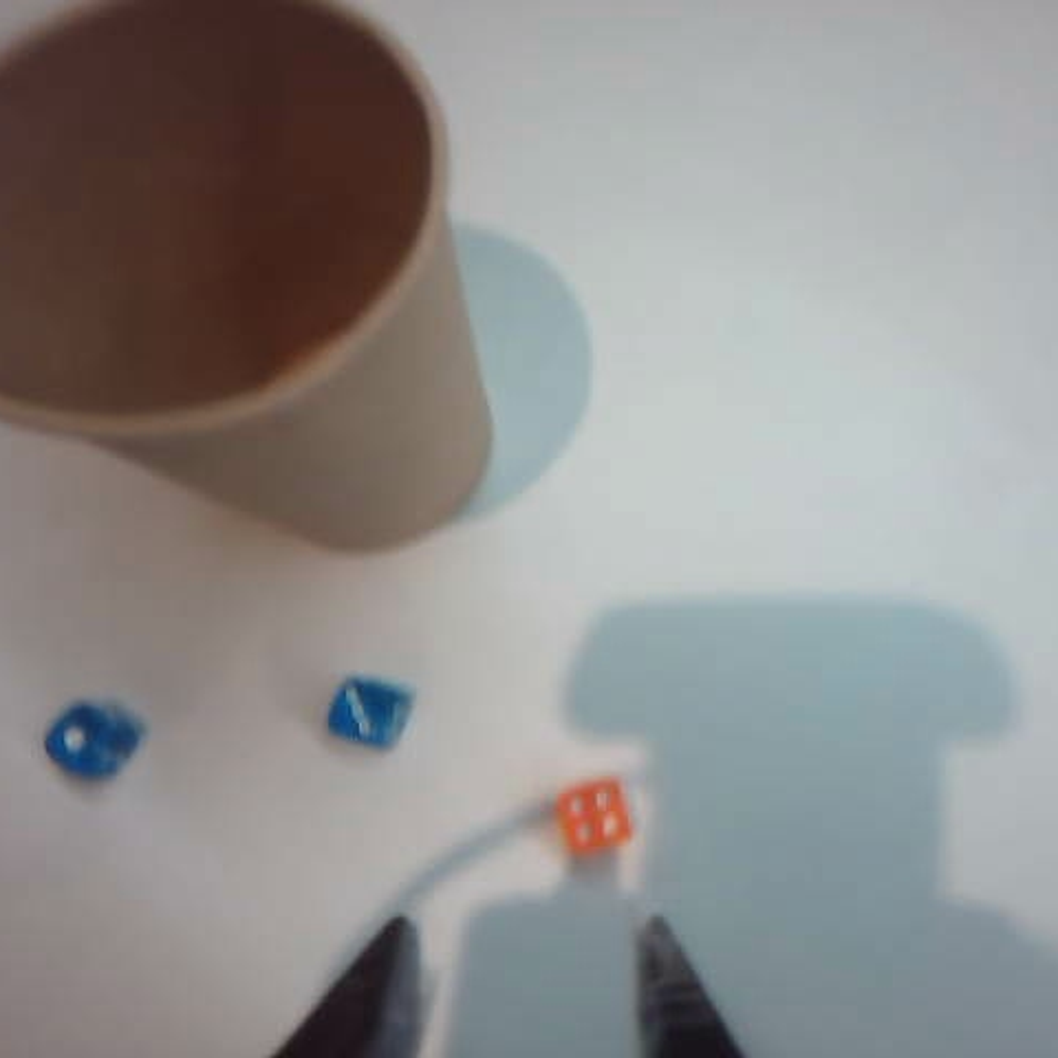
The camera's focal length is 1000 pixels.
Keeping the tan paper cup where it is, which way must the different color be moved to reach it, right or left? left
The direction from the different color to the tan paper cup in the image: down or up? up
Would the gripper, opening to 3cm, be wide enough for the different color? yes
